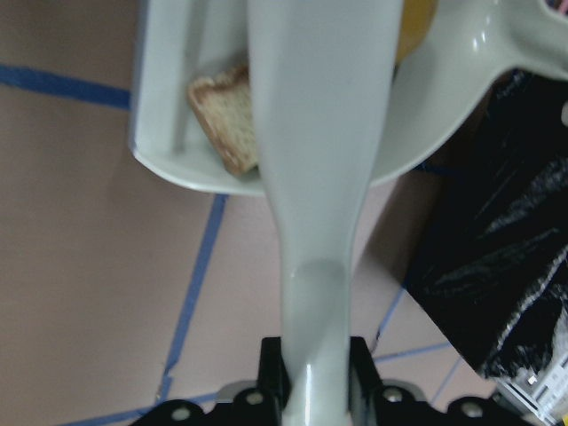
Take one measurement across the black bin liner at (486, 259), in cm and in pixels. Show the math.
True span ≈ 23.0 cm
Endpoints: (486, 114), (486, 376)
Span in pixels = 376 − 114 = 262 px
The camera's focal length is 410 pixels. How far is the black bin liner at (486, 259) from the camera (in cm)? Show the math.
Depth = focal length × true span / span in pixels = 410 × 23.0 / 262 = 36.0 cm
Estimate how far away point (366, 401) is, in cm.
12.2
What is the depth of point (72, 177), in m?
0.21
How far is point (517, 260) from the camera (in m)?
0.33
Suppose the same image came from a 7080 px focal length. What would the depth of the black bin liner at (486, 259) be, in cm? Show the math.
Depth = focal length × true span / span in pixels = 7080 × 23.0 / 262 = 621.5 cm
